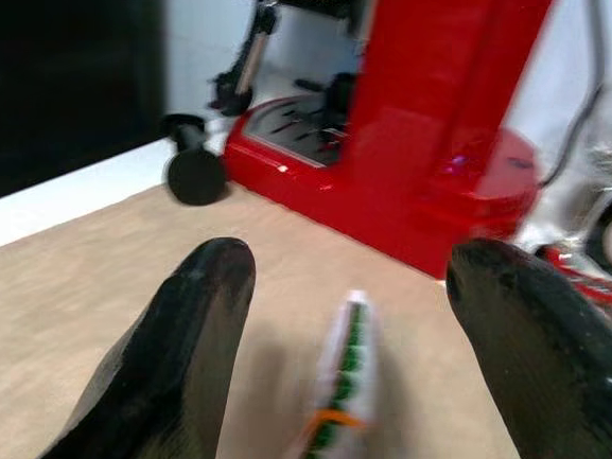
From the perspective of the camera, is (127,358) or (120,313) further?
(120,313)

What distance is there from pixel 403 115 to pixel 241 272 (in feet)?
0.73

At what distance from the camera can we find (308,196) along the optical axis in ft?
1.15

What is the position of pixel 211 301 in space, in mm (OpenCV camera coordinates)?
(-16, 12, 72)

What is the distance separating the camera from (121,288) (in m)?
0.27

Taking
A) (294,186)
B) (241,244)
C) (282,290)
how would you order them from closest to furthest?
(241,244)
(282,290)
(294,186)

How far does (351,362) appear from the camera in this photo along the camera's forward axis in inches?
9.06

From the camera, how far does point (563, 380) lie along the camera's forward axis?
0.06 meters

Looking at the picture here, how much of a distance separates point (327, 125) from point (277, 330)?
228 millimetres

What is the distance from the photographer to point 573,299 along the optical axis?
67mm

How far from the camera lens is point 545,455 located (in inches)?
2.70

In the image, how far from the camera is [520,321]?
2.84 inches

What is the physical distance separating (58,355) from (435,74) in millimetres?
263

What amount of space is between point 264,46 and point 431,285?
0.818 ft

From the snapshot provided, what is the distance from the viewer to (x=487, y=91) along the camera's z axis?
271mm

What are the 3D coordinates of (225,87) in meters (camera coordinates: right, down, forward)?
(-0.076, -0.135, 0.404)

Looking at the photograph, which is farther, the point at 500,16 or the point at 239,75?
the point at 239,75
